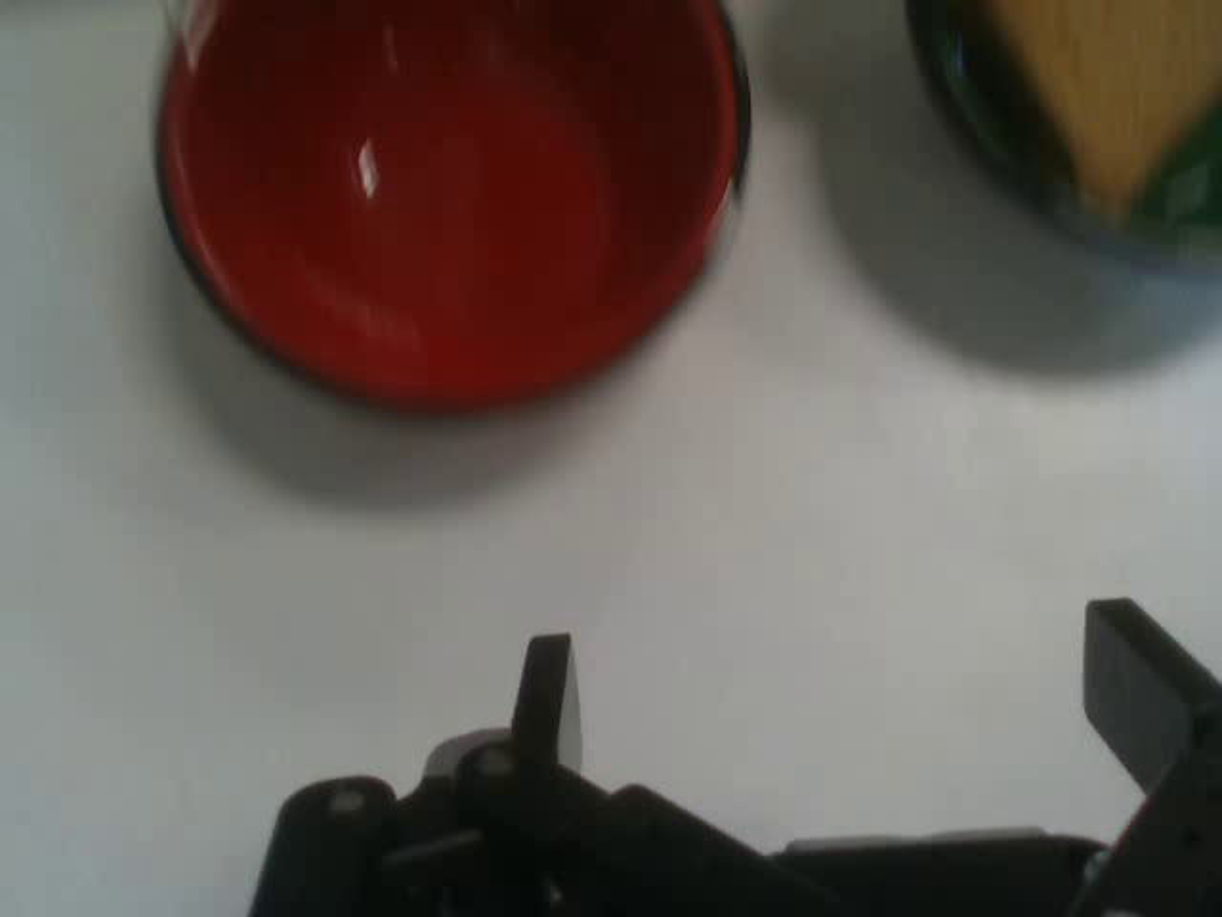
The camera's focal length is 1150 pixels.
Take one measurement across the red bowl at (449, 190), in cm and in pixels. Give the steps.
Real size ~ 14.0 cm
Edges: (165, 206), (724, 206)
Apparent size = 724 - 165 = 559 px
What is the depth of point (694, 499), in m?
0.333
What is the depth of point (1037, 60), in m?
0.316
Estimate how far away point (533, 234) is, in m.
0.341
